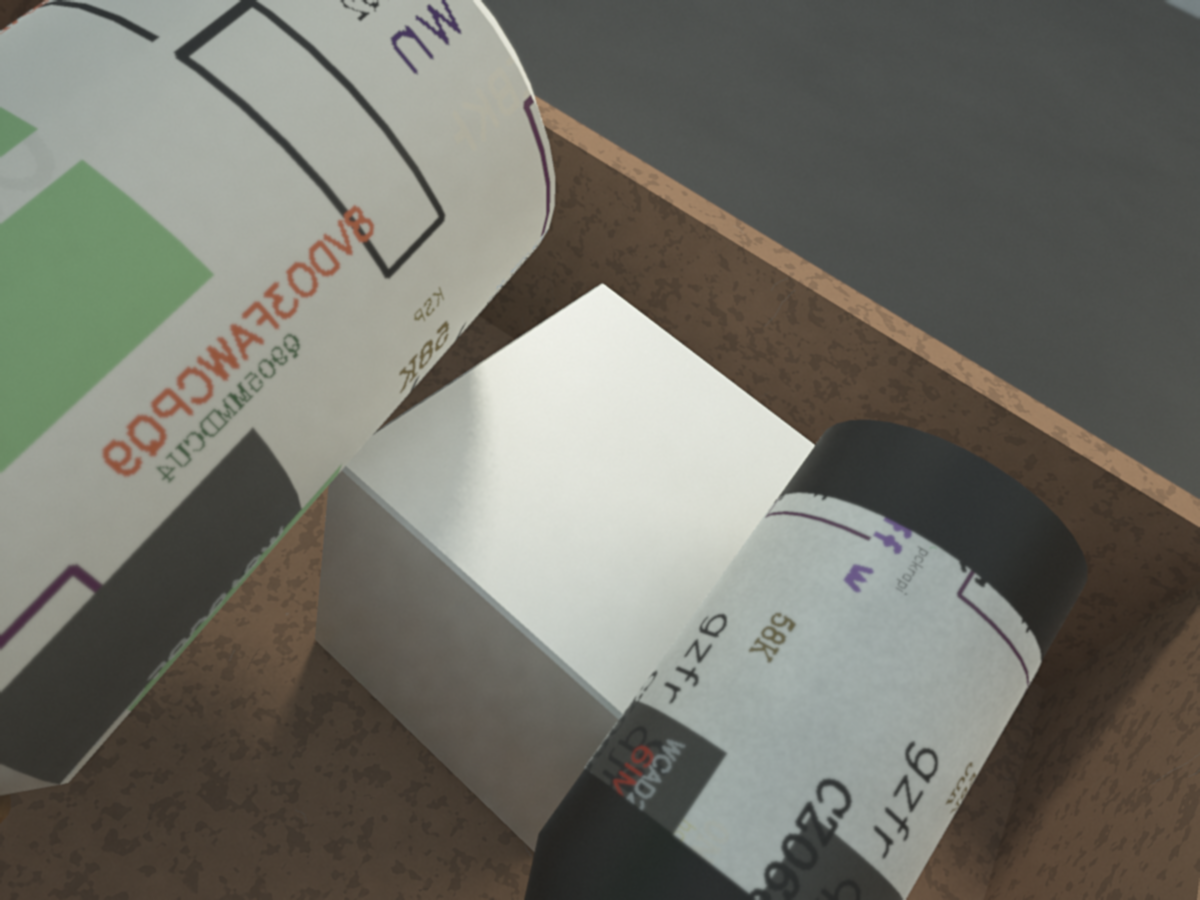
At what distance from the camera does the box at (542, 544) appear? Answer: Approx. 16.9 centimeters
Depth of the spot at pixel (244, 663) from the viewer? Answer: Approx. 21.3 centimeters
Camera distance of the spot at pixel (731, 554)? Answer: Approx. 17.9 centimeters
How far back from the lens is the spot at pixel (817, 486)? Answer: Approx. 14.4 centimeters
